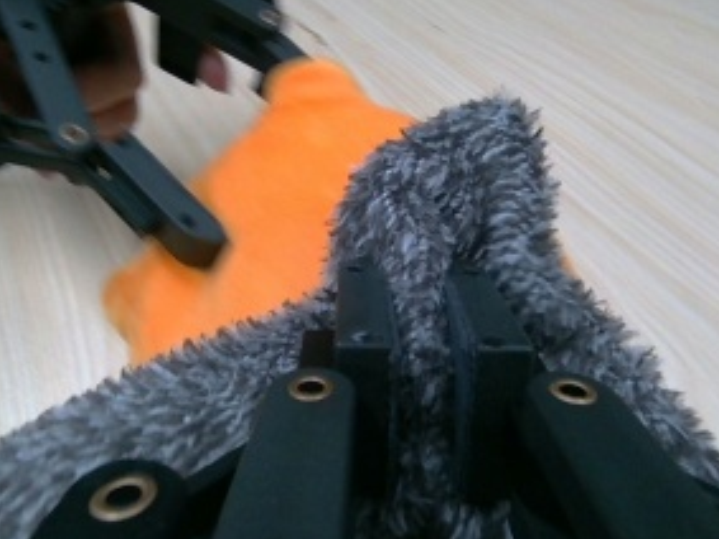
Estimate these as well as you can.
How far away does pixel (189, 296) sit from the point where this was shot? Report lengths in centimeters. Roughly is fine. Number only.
15
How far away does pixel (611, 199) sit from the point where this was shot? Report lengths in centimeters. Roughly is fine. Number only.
28
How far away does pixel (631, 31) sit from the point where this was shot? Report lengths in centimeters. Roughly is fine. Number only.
40
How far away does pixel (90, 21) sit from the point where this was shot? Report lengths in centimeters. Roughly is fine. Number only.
19
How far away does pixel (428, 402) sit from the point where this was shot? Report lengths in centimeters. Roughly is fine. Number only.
8
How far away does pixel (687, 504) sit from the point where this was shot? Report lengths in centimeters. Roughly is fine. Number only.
5
